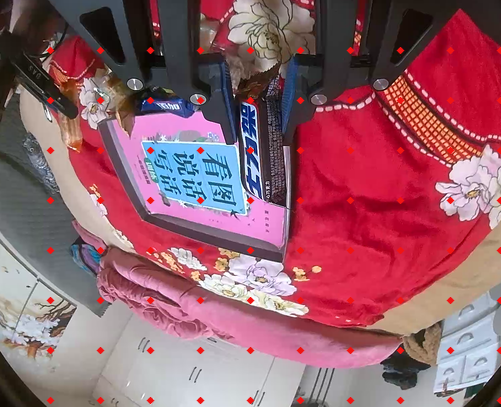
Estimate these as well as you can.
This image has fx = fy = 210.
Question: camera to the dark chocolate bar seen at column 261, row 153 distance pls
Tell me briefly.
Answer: Its depth is about 104 mm.

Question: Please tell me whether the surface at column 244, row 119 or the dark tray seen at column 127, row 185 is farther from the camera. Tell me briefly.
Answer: The dark tray seen at column 127, row 185 is further.

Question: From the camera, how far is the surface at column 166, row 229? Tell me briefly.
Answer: 382 mm or so.

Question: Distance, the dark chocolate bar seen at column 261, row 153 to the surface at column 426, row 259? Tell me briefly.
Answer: Close to 306 mm.

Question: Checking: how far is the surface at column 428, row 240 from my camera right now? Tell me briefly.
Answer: Maybe 201 mm.

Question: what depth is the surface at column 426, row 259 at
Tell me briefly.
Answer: Estimated at 220 mm.

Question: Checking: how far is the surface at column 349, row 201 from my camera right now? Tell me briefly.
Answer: Somewhere near 229 mm.

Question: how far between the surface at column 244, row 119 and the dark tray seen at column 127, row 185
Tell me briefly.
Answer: ~342 mm

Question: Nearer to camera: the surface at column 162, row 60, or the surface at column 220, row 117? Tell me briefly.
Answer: The surface at column 162, row 60 is closer to the camera.

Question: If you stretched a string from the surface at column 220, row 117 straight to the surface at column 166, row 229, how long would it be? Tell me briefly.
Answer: Straight line: 342 mm.

